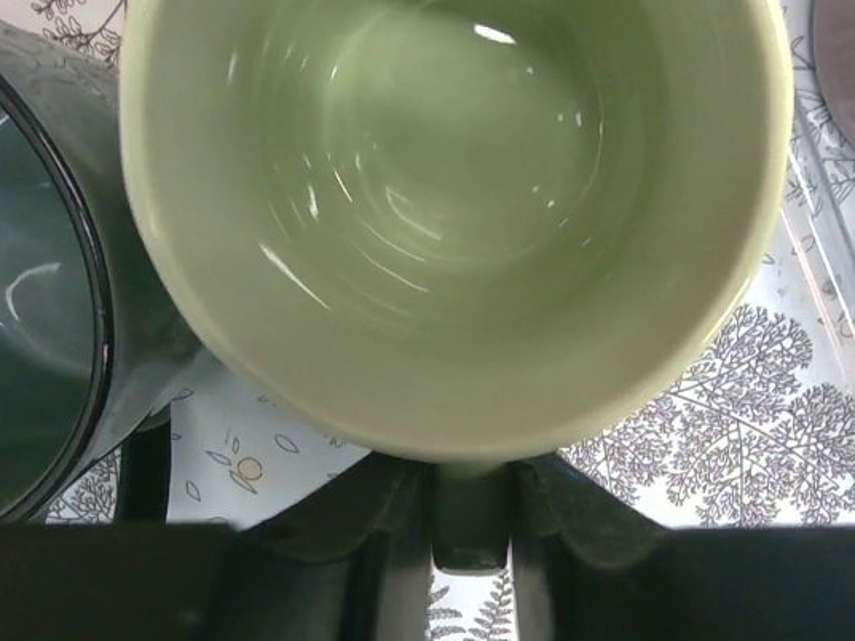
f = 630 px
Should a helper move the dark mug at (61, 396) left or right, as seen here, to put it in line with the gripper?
Right.

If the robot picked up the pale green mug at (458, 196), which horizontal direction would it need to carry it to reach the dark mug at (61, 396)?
Left.

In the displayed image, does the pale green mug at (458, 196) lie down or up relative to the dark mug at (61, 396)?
Up.

